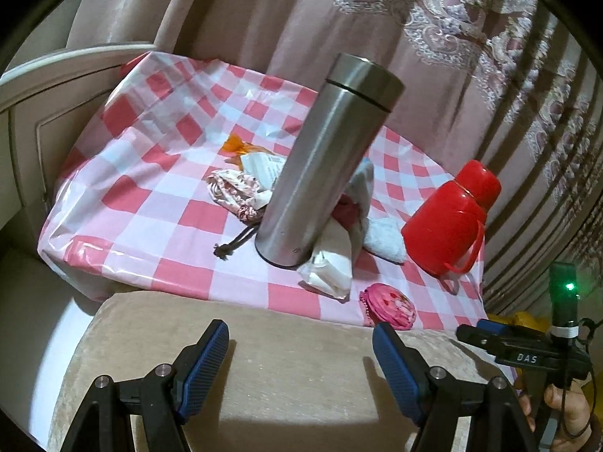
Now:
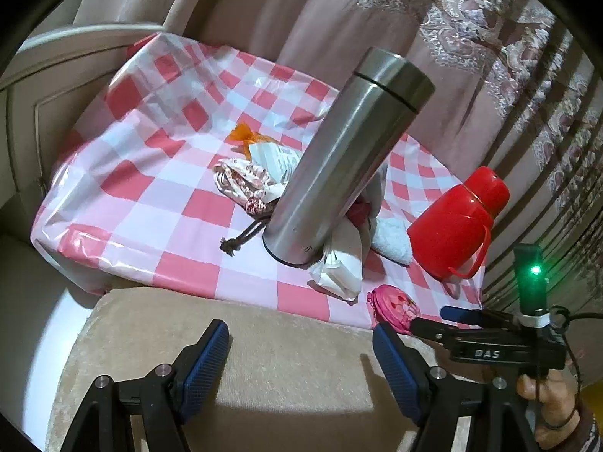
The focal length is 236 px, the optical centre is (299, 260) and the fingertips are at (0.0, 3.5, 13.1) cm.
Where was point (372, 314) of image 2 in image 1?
[364, 311]
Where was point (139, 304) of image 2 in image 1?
[138, 306]
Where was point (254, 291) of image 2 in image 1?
[246, 292]
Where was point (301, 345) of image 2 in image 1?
[299, 345]
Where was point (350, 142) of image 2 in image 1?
[328, 146]
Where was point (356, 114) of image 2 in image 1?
[330, 119]
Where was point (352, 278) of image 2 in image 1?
[341, 276]
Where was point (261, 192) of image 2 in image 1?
[252, 199]
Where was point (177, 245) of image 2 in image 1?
[174, 252]
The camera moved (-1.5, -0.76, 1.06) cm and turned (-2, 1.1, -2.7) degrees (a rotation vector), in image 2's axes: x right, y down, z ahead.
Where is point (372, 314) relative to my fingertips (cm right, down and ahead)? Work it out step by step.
In image 1: (364, 311)
Lens distortion: small
With the camera's turn undone = (364, 311) rotated by (2, -1.1, 2.7) degrees = (356, 305)
Parallax in x = 356 − 372 = -16 px
Pixels from centre = 356 − 299 = 57 px
Depth = (focal length × move right − pixels from centre × move ahead) / parallax = (236 × (-1.5) − 57 × 1.06) / (-16) = (-354 − 60.42) / (-16) = -414.42 / (-16) = 25.9 cm
Right of the camera ≈ 8.4 cm
Down from the camera ≈ 6.2 cm
Offset = (right, down, depth) − fingertips = (8.4, 6.2, 25.9) − (0.0, 3.5, 13.1) = (8.4, 2.7, 12.8) cm
Would closing now pinch that exact spot? no
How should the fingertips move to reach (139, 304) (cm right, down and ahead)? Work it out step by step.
In image 1: (138, 306)
Lens distortion: large, but it mostly cancels out here
With the camera's turn undone = (138, 306) rotated by (2, -1.1, 2.7) degrees = (130, 290)
Parallax in y = 290 − 304 = -14 px
Pixels from centre = 290 − 260 = 30 px
Depth = (focal length × move down − pixels from centre × move ahead) / parallax = (236 × (-0.76) − 30 × 1.06) / (-14) = (-179.36 − 31.8) / (-14) = -211.16 / (-14) = 15.1 cm
Right of the camera ≈ -12.5 cm
Down from the camera ≈ 3.4 cm
Offset = (right, down, depth) − fingertips = (-12.5, 3.4, 15.1) − (0.0, 3.5, 13.1) = (-12.5, -0.1, 2.0) cm
Would closing now pinch that exact spot? no
